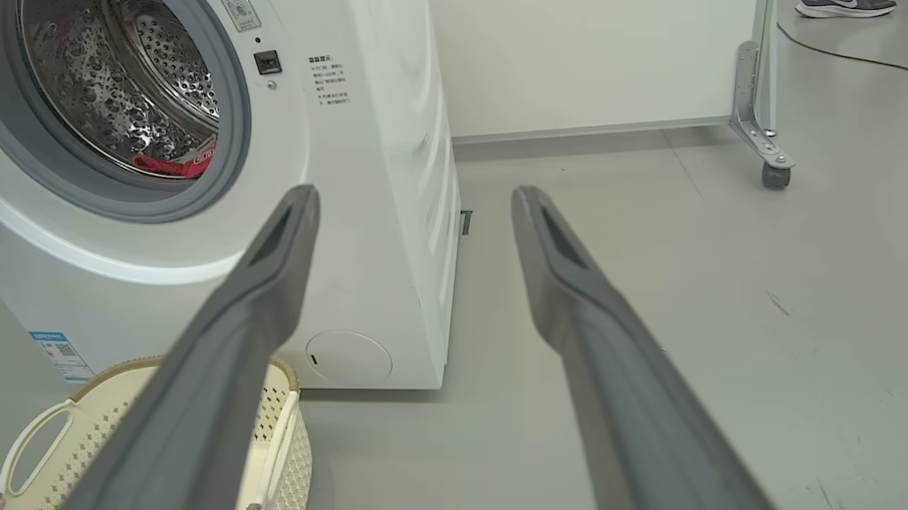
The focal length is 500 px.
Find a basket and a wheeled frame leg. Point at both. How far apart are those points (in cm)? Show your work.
Basket: pixel (277, 468), depth ≈ 43.7 cm
Wheeled frame leg: pixel (777, 167), depth ≈ 86.0 cm
Difference in the image plane ≈ 83.0 cm
Depth difference = 86.0 - 43.7 = 42.3 cm
Total distance = √(difference in the image plane² + depth difference²) = √(83.0² + 42.3²) = 93.2 cm
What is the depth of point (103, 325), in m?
0.66
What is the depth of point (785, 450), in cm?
50.8
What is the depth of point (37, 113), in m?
0.57
